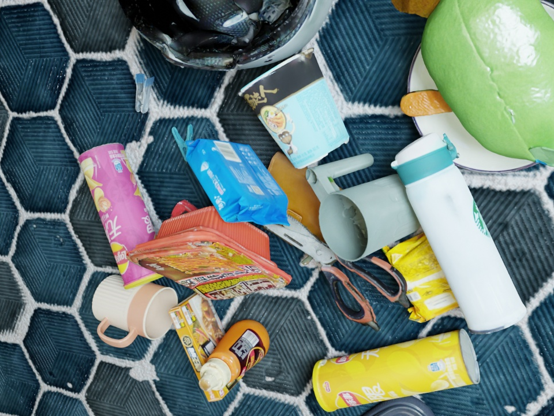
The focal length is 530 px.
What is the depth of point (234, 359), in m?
0.719
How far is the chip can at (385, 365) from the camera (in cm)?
70.8
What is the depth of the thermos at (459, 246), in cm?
59.6
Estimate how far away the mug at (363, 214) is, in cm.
64.2
